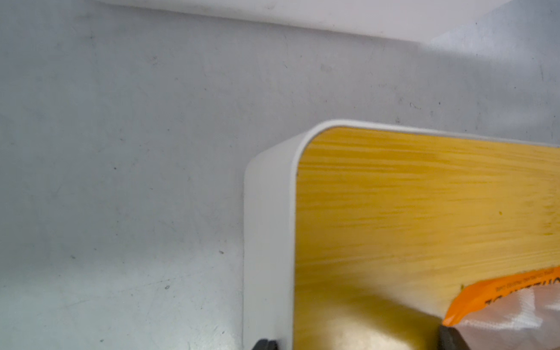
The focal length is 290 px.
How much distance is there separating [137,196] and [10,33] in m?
0.071

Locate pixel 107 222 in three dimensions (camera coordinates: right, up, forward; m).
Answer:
(-0.073, -0.020, 0.144)

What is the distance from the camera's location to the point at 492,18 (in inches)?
8.30

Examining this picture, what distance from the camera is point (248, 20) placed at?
156 mm

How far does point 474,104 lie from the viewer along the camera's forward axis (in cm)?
20.7

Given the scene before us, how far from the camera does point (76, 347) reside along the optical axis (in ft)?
0.466

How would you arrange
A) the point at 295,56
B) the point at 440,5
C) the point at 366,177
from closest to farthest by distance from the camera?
the point at 366,177, the point at 440,5, the point at 295,56

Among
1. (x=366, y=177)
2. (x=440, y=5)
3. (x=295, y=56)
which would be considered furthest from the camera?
(x=295, y=56)

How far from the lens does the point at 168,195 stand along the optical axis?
15.1cm

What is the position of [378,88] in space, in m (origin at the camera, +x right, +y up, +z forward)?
(0.065, 0.053, 0.182)

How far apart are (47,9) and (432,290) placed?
0.572ft

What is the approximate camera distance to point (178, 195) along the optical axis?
152 millimetres

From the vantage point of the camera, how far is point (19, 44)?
136 mm

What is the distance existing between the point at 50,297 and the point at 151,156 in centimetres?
6.6

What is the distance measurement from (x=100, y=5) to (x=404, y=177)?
0.470ft

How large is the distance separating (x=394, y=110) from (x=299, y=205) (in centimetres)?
14.4

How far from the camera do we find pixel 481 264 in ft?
0.278

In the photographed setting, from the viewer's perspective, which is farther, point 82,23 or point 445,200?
point 82,23

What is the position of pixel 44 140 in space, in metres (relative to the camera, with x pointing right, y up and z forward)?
(-0.091, 0.012, 0.138)

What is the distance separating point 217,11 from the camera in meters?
0.148

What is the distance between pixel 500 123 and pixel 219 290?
24.6 centimetres

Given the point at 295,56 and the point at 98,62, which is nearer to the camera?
the point at 98,62

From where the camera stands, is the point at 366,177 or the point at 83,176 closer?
the point at 366,177
